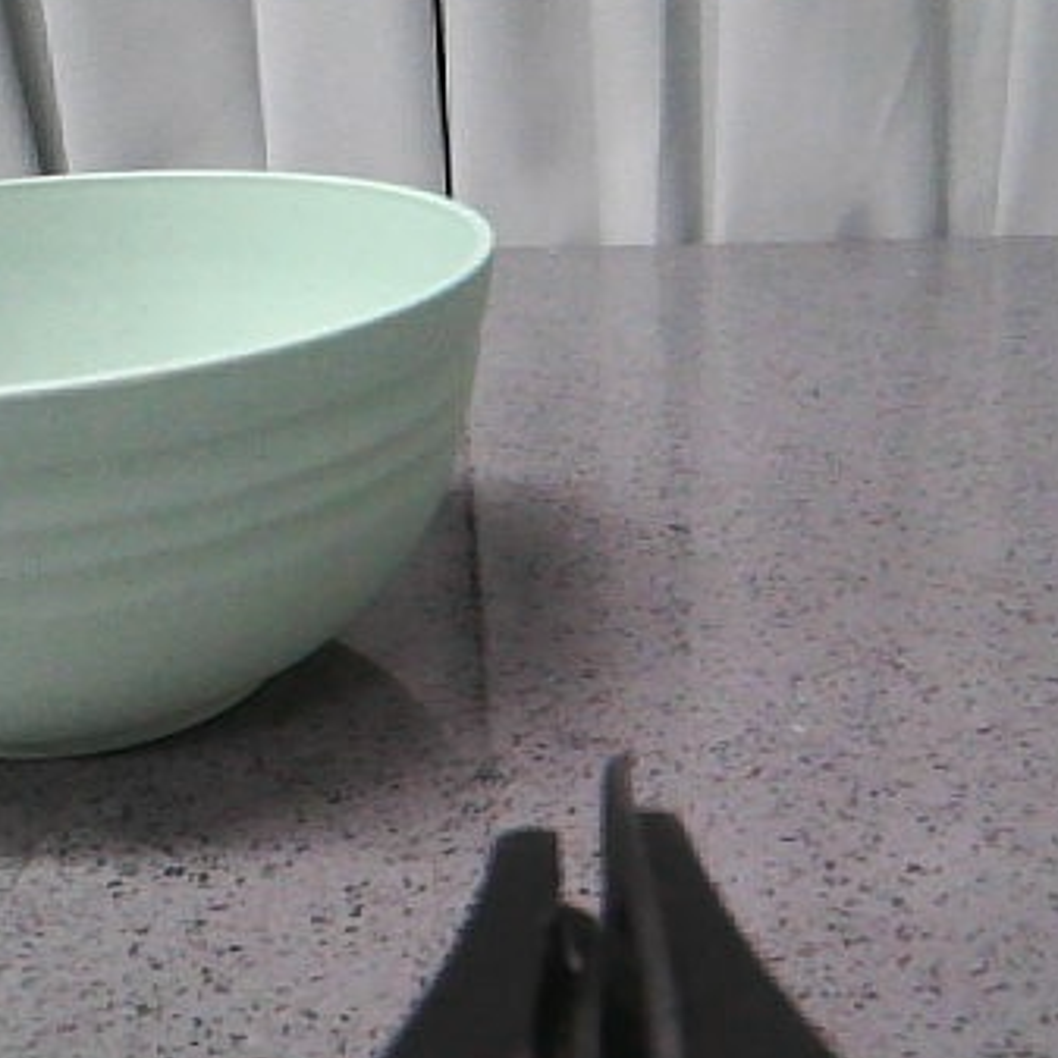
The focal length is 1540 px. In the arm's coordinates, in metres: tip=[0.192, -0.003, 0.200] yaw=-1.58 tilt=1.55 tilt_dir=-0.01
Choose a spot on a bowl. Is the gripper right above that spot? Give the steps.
Bowl: at (26, 447)
Going straight down, the gripper lands: below the image
Offset right in the image ≈ -0.089 m
Offset up in the image ≈ 0.135 m
Image right, in the arm's axes = (cos(yaw), sin(yaw)) = (cos(-1.58), sin(-1.58)) = (-0.009, -1.000)
Image up, in the arm's axes = (-sin(yaw), cos(yaw)) = (1.000, -0.009)
Move = offset right × image right + offset up × image up = -0.089 × (-0.009, -1.000) + 0.135 × (1.000, -0.009) = (0.136, 0.088) m
New position = tip + move = (0.192, -0.003) + (0.136, 0.088) = (0.328, 0.085) m
Length of the move = √(0.136² + 0.088²) = 0.162 m
Lined up (within 0.02 m)? 0.162 ≥ 0.02, so no
